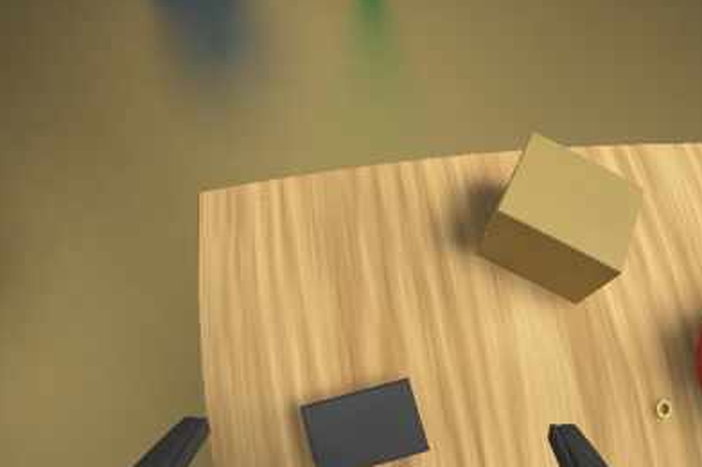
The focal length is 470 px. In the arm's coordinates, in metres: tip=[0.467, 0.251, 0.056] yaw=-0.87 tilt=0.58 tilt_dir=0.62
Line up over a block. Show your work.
Block: pixel (365, 428)
Spot straight below the gripper: (378, 429)
Gap right in the image ≈ -0.006 m
Gap up in the image ≈ 0.001 m
Image right, in the arm's axes = (cos(yaw), sin(yaw)) = (cos(-0.87), sin(-0.87)) = (0.645, -0.764)
Image up, in the arm's axes = (-sin(yaw), cos(yaw)) = (0.764, 0.645)
Move = gap right × image right + gap up × image up = -0.006 × (0.645, -0.764) + 0.001 × (0.764, 0.645) = (-0.003, 0.005) m
New position = tip + move = (0.467, 0.251) + (-0.003, 0.005) = (0.464, 0.256) m
Distance to move = √((-0.003)² + 0.005²) = 0.006 m
Lined up to begin with (within 0.02 m)? 0.006 < 0.02, so yes
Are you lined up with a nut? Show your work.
Nut: pixel (666, 408)
Spot straight below the gripper: (378, 429)
Gap right in the image ≈ 0.157 m
Gap up in the image ≈ 0.003 m
Image right, in the arm's axes = (cos(yaw), sin(yaw)) = (cos(-0.87), sin(-0.87)) = (0.645, -0.764)
Image up, in the arm's axes = (-sin(yaw), cos(yaw)) = (0.764, 0.645)
Move = gap right × image right + gap up × image up = 0.157 × (0.645, -0.764) + 0.003 × (0.764, 0.645) = (0.104, -0.118) m
New position = tip + move = (0.467, 0.251) + (0.104, -0.118) = (0.571, 0.133) m
Distance to move = √(0.104² + (-0.118)²) = 0.157 m
Lined up (within 0.02 m)? 0.157 ≥ 0.02, so no
